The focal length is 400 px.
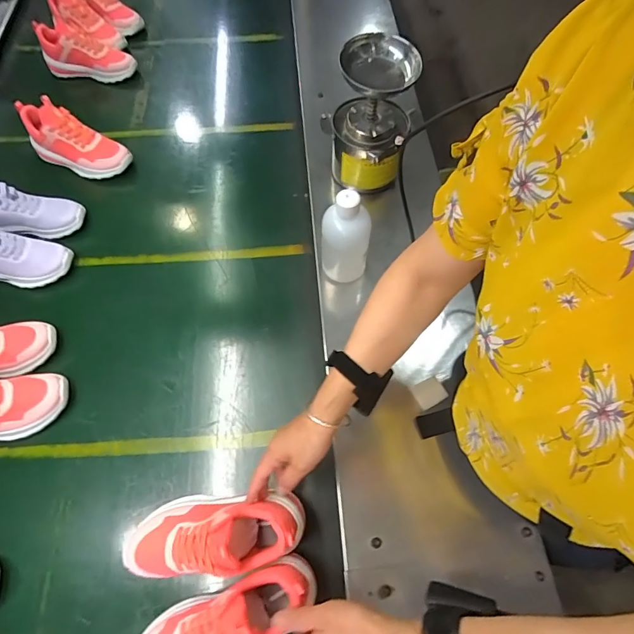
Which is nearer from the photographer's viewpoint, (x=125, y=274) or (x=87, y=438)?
(x=87, y=438)

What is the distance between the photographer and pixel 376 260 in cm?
76.7

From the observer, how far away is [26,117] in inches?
33.08

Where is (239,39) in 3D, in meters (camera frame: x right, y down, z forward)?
(-0.221, -0.792, 1.148)

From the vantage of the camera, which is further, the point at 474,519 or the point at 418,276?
the point at 474,519

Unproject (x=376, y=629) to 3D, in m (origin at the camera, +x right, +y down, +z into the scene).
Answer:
(0.057, 0.301, 0.387)

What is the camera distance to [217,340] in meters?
0.698

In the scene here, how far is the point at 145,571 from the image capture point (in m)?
0.512

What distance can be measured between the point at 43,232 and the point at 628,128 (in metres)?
0.901

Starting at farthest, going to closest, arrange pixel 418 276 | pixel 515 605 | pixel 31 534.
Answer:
1. pixel 31 534
2. pixel 515 605
3. pixel 418 276

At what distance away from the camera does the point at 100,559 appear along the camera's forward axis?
56.7cm

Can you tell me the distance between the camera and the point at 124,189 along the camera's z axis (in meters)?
0.912

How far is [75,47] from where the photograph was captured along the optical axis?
1.010 meters

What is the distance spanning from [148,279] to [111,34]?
832 millimetres

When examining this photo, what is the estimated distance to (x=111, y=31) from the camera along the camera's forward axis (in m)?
1.114

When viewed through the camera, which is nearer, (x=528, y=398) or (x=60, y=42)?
(x=528, y=398)

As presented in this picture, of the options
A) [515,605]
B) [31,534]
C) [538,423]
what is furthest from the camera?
[31,534]

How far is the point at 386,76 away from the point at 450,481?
663mm

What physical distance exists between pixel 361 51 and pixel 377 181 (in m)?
0.217

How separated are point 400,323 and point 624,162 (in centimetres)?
26.1

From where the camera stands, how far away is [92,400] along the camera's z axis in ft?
2.123

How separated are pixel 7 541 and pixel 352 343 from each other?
56.8 centimetres

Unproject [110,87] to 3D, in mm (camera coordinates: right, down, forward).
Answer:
(-544, -604, 1060)
